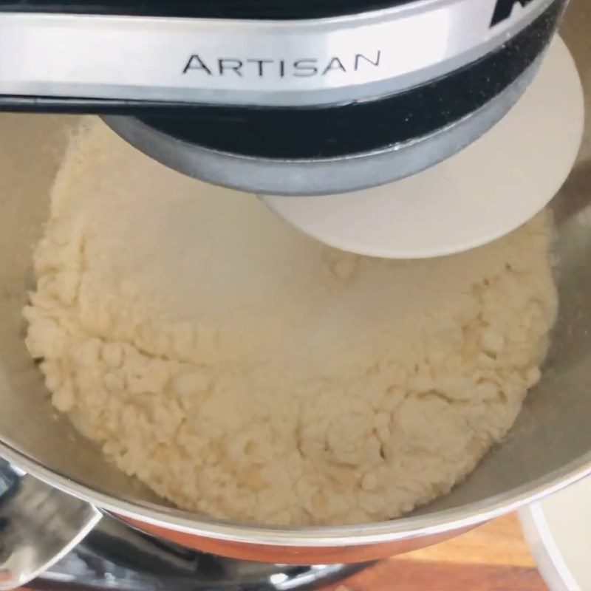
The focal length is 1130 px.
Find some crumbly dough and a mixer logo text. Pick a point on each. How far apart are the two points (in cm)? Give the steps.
Crumbly dough: at (275, 346), depth ~ 40.9 cm
Mixer logo text: at (281, 66), depth ~ 25.2 cm
Difference across the image ~ 7.0 cm
Depth difference = 40.9 - 25.2 = 15.7 cm
Total distance = sqrt(difference across the image**2 + depth difference**2) = sqrt(7.0**2 + 15.7**2) = 17.2 cm
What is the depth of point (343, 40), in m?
0.248
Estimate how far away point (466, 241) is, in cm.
34.2
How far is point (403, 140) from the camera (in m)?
0.275
